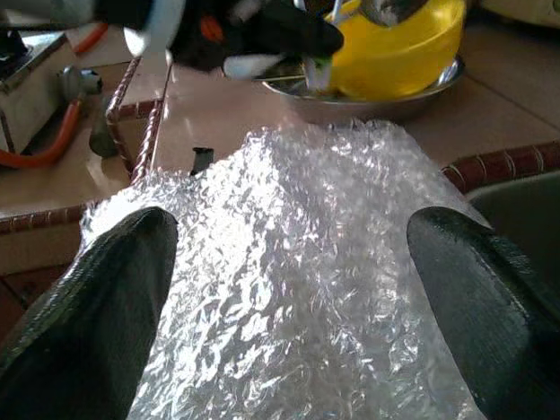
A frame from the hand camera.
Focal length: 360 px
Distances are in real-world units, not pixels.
How far apart, point to point, are the spot at (13, 101) and the spot at (303, 212)? Round it.
Answer: approx 56cm
Estimate how far from the lens the spot at (303, 212) is. Round it.
Answer: Roughly 15cm from the viewpoint.
Does the spot at (538, 115) appear closer to the camera than the spot at (326, 155) in this picture?
Answer: No
whether the spot at (195, 226) is farther from the viewer than the spot at (13, 101)
Answer: No
